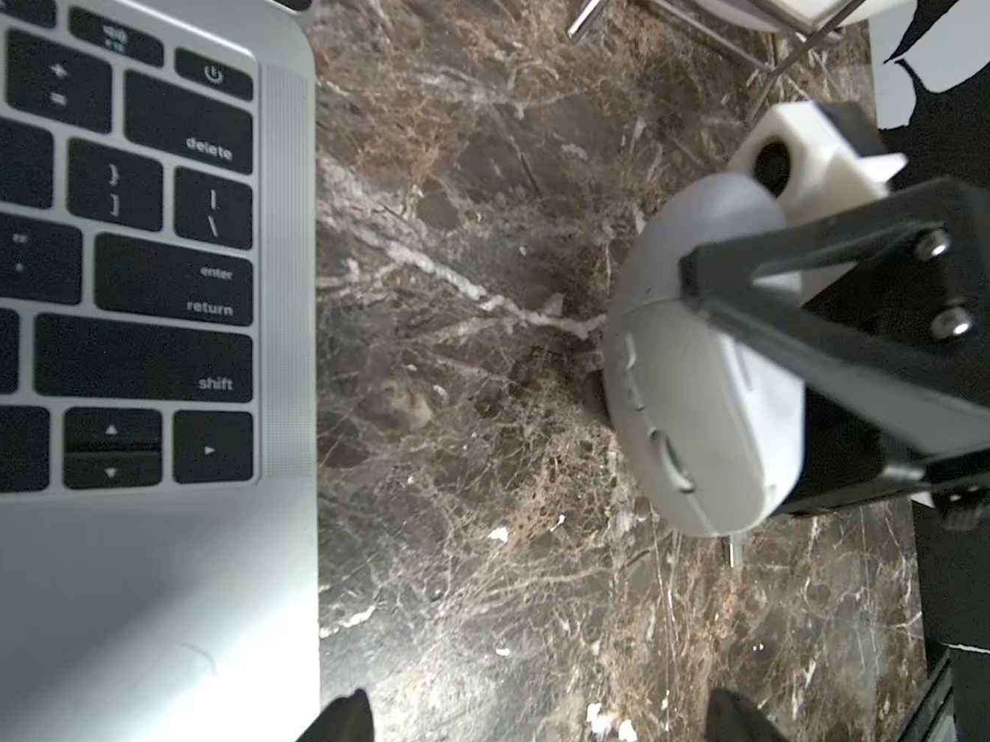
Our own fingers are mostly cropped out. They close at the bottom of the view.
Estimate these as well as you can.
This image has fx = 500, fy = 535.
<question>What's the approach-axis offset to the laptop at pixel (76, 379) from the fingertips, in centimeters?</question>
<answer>4.0 cm.</answer>
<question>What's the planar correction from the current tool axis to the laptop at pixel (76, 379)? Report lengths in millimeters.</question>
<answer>101 mm left; 48 mm up.</answer>
